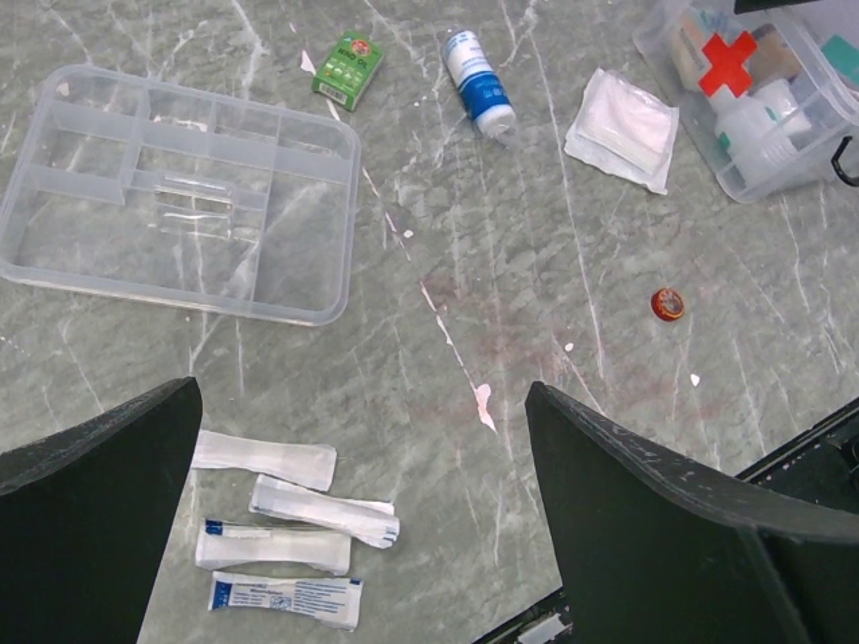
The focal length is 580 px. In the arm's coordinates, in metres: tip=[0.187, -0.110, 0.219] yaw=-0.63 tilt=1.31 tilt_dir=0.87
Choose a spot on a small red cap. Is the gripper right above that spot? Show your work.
Small red cap: at (669, 305)
Going straight down, the gripper lands at: (283, 492)
Gap right in the picture ≈ 0.286 m
Gap up in the picture ≈ 0.156 m
Picture right, in the arm's axes = (cos(yaw), sin(yaw)) = (cos(-0.63), sin(-0.63)) = (0.808, -0.589)
Picture up, in the arm's axes = (-sin(yaw), cos(yaw)) = (0.589, 0.808)
Move = gap right × picture right + gap up × picture up = 0.286 × (0.808, -0.589) + 0.156 × (0.589, 0.808) = (0.323, -0.042) m
Target = tip + move = (0.187, -0.110) + (0.323, -0.042) = (0.510, -0.152) m
Length of the move = √(0.323² + (-0.042)²) = 0.326 m
Lined up (within 0.02 m)? 0.326 ≥ 0.02, so no
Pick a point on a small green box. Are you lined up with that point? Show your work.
Small green box: at (345, 74)
Going straight down, the gripper lands at: (283, 492)
Gap right in the picture ≈ 0.019 m
Gap up in the picture ≈ 0.305 m
Picture right, in the arm's axes = (cos(yaw), sin(yaw)) = (cos(-0.63), sin(-0.63)) = (0.808, -0.589)
Picture up, in the arm's axes = (-sin(yaw), cos(yaw)) = (0.589, 0.808)
Move = gap right × picture right + gap up × picture up = 0.019 × (0.808, -0.589) + 0.305 × (0.589, 0.808) = (0.195, 0.235) m
Target = tip + move = (0.187, -0.110) + (0.195, 0.235) = (0.382, 0.125) m
Length of the move = √(0.195² + 0.235²) = 0.305 m
Lined up (within 0.02 m)? 0.305 ≥ 0.02, so no
